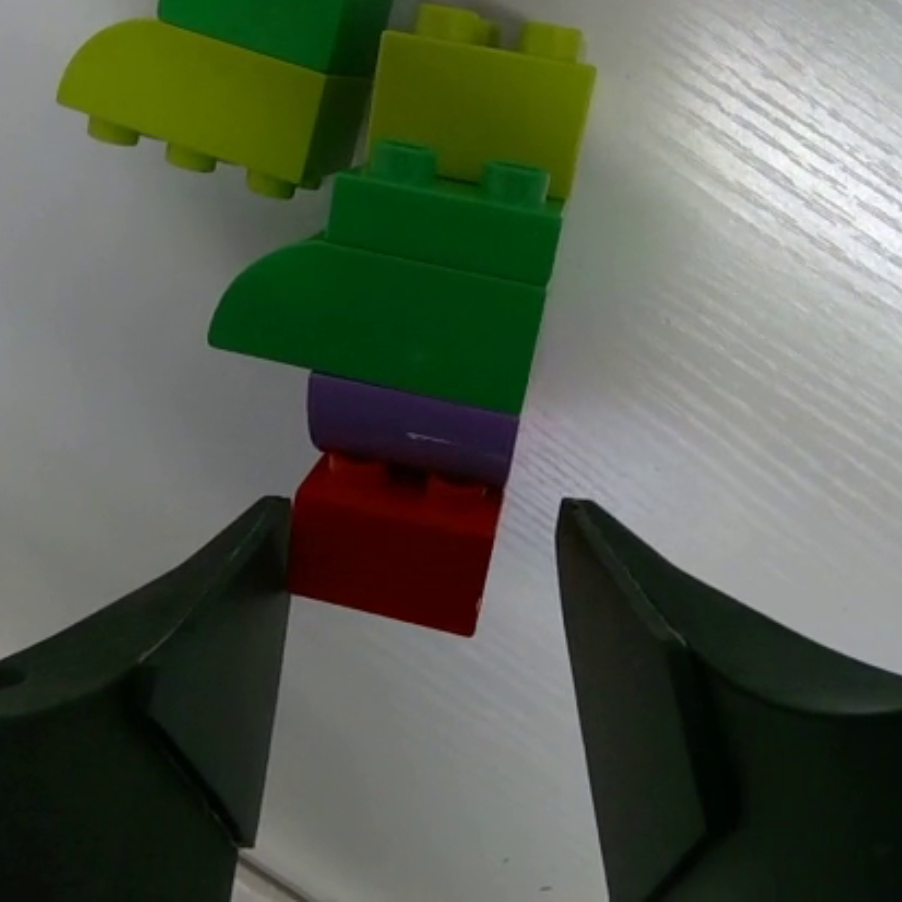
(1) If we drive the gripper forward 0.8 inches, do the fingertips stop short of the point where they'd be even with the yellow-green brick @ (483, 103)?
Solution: yes
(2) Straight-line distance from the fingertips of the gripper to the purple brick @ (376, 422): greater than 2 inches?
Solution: no
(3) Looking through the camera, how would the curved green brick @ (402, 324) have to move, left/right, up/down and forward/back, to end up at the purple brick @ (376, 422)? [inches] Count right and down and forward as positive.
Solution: (-0.2, +0.5, +0.2)
